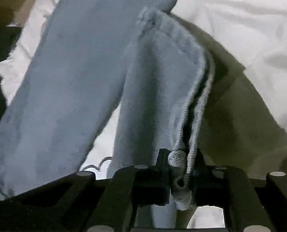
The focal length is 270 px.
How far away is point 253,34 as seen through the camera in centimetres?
18.8

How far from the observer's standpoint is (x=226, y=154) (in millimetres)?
214

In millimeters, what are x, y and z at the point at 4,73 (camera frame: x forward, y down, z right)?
(692, -113, -405)

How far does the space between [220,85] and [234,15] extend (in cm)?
6.2

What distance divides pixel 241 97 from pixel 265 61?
0.117 ft

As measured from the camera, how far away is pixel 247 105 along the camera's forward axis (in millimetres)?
198

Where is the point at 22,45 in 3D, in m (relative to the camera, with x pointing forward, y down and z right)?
(0.616, -0.172, -0.313)

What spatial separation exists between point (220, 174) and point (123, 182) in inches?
1.44

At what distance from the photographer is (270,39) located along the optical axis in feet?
0.579

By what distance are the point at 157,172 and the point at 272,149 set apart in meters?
0.120

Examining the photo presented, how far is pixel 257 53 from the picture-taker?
187mm

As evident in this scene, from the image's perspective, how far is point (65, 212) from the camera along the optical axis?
0.069 metres

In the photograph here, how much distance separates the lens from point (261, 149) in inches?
7.41

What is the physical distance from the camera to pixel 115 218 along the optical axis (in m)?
0.067

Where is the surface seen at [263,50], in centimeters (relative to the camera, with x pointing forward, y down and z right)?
(18.2, -5.0, 9.0)

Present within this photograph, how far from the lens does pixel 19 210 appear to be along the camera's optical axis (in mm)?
67

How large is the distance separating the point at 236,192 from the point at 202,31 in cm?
18.6
